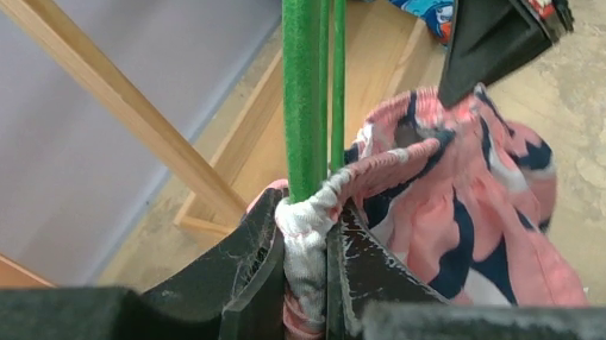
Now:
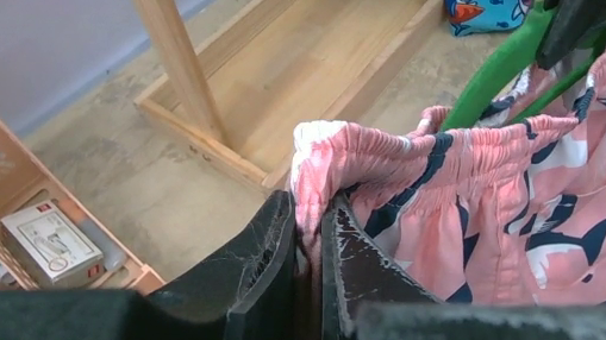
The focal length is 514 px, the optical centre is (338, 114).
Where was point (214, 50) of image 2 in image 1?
[233, 150]
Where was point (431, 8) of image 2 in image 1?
[418, 37]
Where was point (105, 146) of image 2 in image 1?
[162, 274]
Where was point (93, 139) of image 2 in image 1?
[149, 270]
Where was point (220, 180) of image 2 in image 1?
hidden
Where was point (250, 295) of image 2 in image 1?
on the gripper
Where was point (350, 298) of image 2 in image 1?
on the gripper
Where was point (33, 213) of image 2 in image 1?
out of view
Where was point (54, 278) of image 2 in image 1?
out of view
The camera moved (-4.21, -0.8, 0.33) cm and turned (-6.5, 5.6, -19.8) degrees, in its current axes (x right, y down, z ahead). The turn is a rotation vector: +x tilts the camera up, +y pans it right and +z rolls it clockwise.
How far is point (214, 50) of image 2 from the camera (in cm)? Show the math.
Same point in image 1: (233, 150)
Lens distortion: small
With the camera's turn undone = (233, 150) rotated by (6.5, -5.6, 19.8) degrees = (184, 45)
Shift in x = 184 − 214 = -30 px
Pixels from centre = 184 − 338 = -154 px
Depth = (focal length × move right − pixels from centre × move ahead) / shift = (514 × (-4.21) − (-154) × 0.33) / (-30) = (-2163.94 − (-50.82)) / (-30) = -2113.12 / (-30) = 70.4 cm
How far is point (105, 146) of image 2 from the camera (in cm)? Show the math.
Same point in image 1: (162, 274)
Lens distortion: small
With the camera's turn undone = (162, 274) rotated by (6.5, -5.6, 19.8) degrees = (74, 140)
Shift in x = 74 − 105 = -31 px
Pixels from centre = 74 − 338 = -264 px
Depth = (focal length × move right − pixels from centre × move ahead) / shift = (514 × (-4.21) − (-264) × 0.33) / (-31) = (-2163.94 − (-87.12)) / (-31) = -2076.82 / (-31) = 67.0 cm
